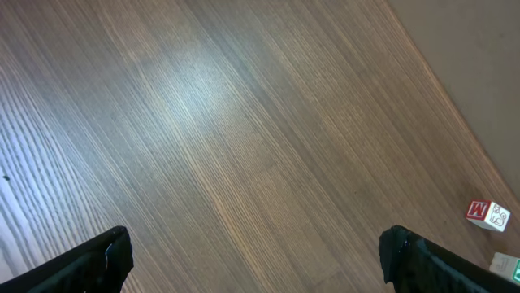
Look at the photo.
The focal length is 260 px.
Prompt: fingertips—the cube located at (486, 214) distance? Roughly is fine. Spell it out.
Response: Forty centimetres

